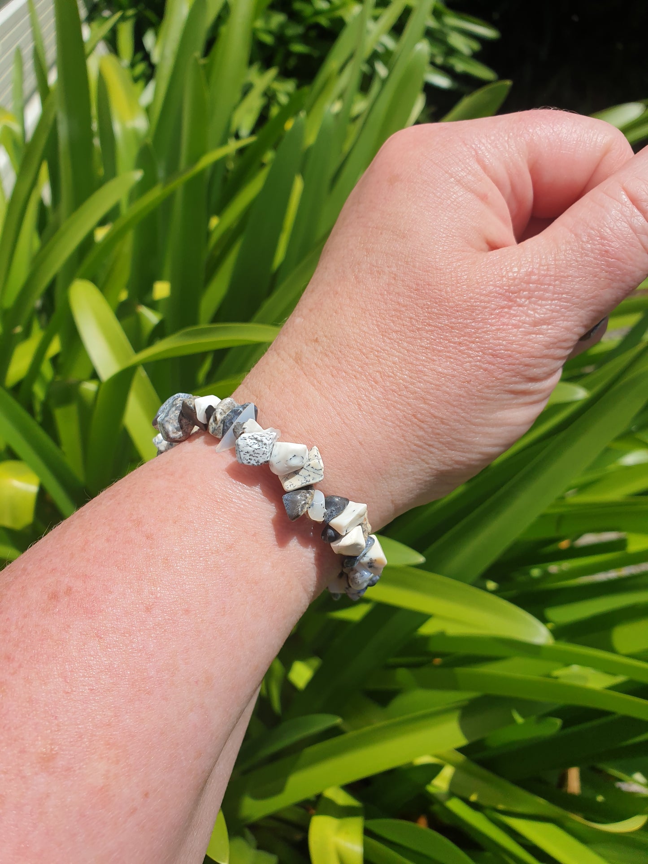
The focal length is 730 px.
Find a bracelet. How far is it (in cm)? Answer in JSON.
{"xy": [289, 474], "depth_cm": 17.5}
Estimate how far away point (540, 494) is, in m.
0.218
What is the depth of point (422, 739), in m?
0.220
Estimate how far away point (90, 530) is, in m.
0.175
